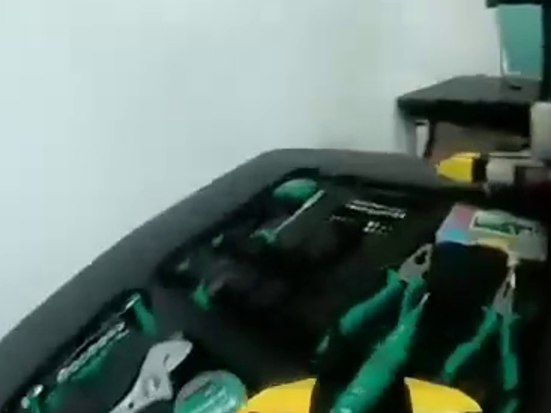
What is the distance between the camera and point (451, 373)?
Roughly 0.149 meters from the viewpoint.
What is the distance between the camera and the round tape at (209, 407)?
Roughly 0.171 meters from the viewpoint.
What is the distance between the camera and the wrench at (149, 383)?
Roughly 0.200 meters from the viewpoint.
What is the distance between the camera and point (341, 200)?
Roughly 0.386 meters from the viewpoint.
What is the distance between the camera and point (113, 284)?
Roughly 0.384 meters from the viewpoint.
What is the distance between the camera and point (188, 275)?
Roughly 0.325 meters from the viewpoint.
